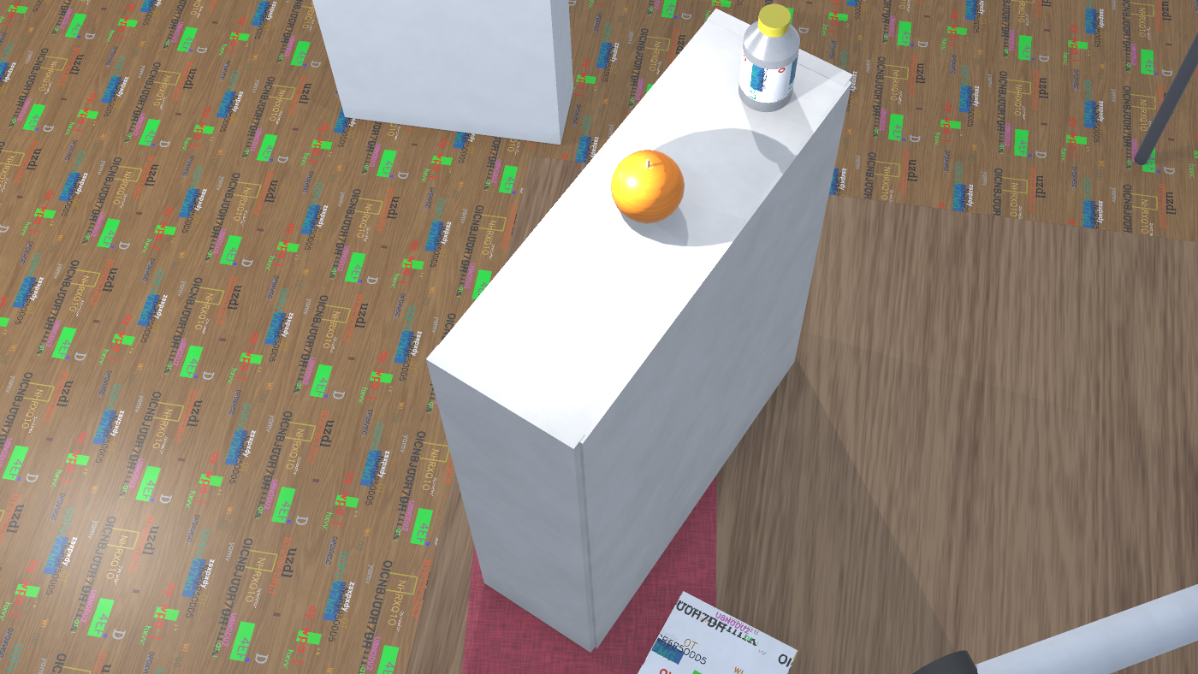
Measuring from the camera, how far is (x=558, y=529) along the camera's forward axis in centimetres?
147.2

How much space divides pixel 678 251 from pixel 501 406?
0.750 ft

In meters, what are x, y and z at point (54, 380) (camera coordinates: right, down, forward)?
(-1.088, 0.086, 2.887)

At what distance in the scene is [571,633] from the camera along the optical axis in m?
1.767

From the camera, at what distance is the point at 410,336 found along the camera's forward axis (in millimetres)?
2919

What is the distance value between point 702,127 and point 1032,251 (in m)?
0.812

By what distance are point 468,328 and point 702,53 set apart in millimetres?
394

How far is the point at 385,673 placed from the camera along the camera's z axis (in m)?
2.580

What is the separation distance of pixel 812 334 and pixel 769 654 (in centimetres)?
46.8

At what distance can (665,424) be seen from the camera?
4.933 feet

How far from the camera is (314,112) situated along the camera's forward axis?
3.206 m

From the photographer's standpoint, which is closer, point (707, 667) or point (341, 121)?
point (707, 667)

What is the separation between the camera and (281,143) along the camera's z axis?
3.166 metres

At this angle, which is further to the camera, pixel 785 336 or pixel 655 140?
pixel 785 336

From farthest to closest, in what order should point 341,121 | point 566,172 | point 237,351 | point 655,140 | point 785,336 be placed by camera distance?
1. point 341,121
2. point 237,351
3. point 566,172
4. point 785,336
5. point 655,140

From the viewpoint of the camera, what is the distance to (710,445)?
1.765 meters

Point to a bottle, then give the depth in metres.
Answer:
(768, 60), 1.377 metres

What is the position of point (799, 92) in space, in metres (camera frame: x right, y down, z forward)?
(0.202, -0.246, 1.455)
